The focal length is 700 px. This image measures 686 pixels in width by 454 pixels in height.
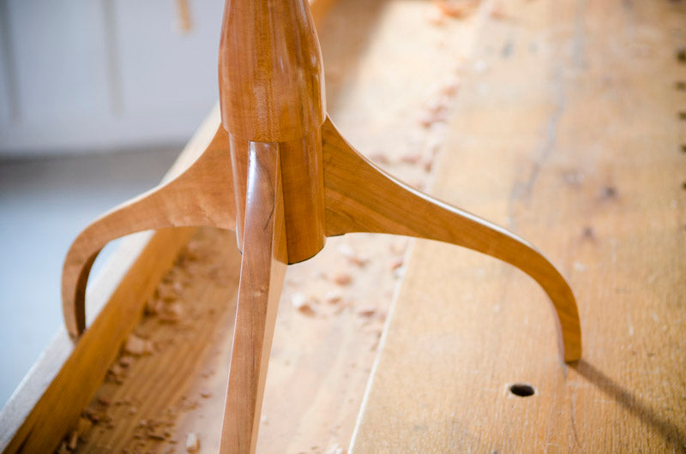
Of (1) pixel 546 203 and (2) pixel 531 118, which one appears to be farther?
(2) pixel 531 118

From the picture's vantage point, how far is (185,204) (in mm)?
734

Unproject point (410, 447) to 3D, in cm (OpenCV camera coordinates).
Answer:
(7, 23, 72)

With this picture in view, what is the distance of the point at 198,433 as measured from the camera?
2.69ft

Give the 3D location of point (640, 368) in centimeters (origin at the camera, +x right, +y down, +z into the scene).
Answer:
(35, 16, 81)

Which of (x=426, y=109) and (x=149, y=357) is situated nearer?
(x=149, y=357)

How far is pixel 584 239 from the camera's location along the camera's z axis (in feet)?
3.27

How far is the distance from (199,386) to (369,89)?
894 mm

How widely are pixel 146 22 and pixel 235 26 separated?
1920 millimetres

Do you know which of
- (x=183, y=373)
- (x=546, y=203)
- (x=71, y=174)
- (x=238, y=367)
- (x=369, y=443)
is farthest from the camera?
(x=71, y=174)

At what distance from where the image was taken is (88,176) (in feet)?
7.00

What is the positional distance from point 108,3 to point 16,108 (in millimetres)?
464

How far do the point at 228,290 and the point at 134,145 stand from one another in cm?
148

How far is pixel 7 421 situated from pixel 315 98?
0.48m

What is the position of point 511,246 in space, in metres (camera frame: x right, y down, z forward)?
(0.18, 0.02, 0.74)

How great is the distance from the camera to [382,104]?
5.03ft

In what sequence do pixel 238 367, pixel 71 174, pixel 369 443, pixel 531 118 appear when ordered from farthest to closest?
pixel 71 174 → pixel 531 118 → pixel 369 443 → pixel 238 367

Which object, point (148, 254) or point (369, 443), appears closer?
point (369, 443)

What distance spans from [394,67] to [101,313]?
101 cm

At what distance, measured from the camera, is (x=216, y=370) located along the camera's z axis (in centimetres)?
91

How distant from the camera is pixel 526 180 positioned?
112cm

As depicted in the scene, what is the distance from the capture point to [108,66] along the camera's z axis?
2.39 m

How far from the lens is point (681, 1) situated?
166 centimetres
